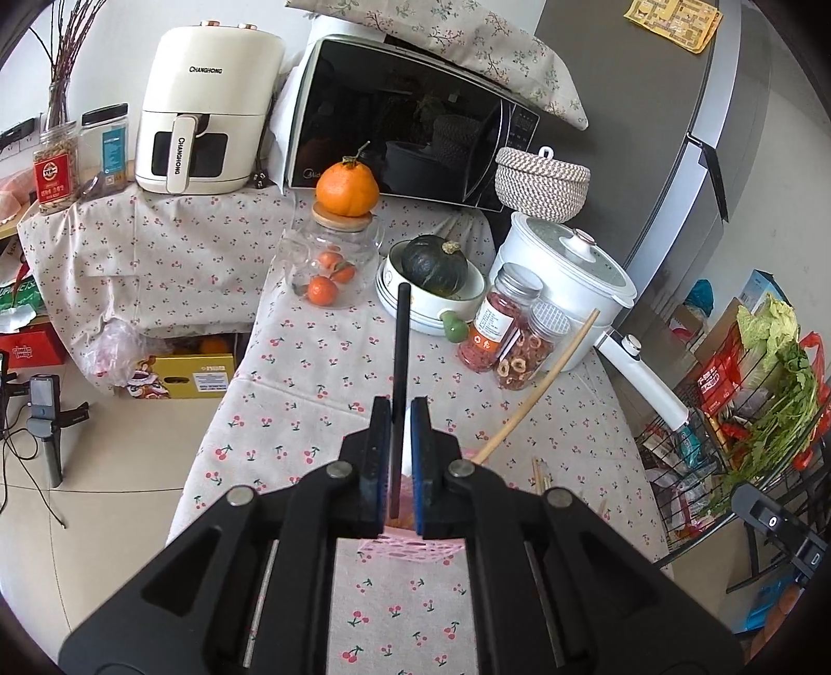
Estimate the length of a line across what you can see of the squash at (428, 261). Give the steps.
True span ≈ 9.7 cm
Edge pixels: (402, 253), (467, 275)
Apparent span = √((467 − 402)² + (275 − 253)²) = 69 px
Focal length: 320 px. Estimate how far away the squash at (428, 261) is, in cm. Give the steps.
Distance from the camera = focal length × true span / apparent span = 320 × 9.7 / 69 = 45.0 cm
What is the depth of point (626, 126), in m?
0.47
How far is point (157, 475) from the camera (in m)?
0.43
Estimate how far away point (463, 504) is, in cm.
7.0
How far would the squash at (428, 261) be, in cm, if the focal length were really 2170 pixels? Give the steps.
Distance from the camera = focal length × true span / apparent span = 2170 × 9.7 / 69 = 305.1 cm
